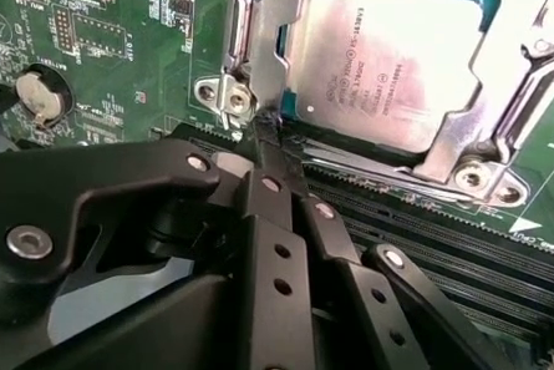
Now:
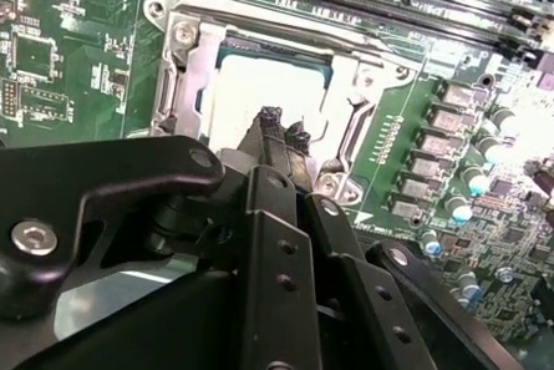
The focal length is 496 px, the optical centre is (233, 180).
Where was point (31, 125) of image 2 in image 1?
[90, 62]
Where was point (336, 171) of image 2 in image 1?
[488, 158]
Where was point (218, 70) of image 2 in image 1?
out of view
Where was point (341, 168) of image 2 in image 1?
[497, 155]
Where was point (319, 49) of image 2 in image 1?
out of view
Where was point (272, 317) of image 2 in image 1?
on the gripper
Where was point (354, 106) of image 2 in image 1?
[533, 61]
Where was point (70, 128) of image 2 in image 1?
[131, 69]
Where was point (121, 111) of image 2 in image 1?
[187, 50]
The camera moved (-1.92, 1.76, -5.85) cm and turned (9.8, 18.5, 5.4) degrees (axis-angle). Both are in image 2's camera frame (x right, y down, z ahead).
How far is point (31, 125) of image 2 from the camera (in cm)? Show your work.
In image 1: (90, 62)
Lens distortion: small
Corrected for the turn = (90, 62) rotated by (-9.8, -18.5, -5.4) degrees = (-111, 162)
Parallax in x = -111 - 31 = -142 px
Pixels from centre = -111 - 233 = -344 px
Depth = (focal length * move right - pixels from centre * move ahead) / parallax = (496 * (-1.92) - (-344) * (-5.85)) / (-142) = (-952.32 - 2012.4) / (-142) = -2964.72 / (-142) = 20.9 cm
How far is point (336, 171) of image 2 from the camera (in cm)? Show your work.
In image 1: (488, 158)
Lens distortion: small
Corrected for the turn = (488, 158) rotated by (-9.8, -18.5, -5.4) degrees = (310, 227)
Parallax in y = 227 - 171 = 56 px
Pixels from centre = 227 - 180 = 47 px
Depth = (focal length * move down - pixels from centre * move ahead) / parallax = (496 * 1.76 - 47 * (-5.85)) / 56 = (872.96 - (-274.95)) / 56 = 1147.91 / 56 = 20.5 cm
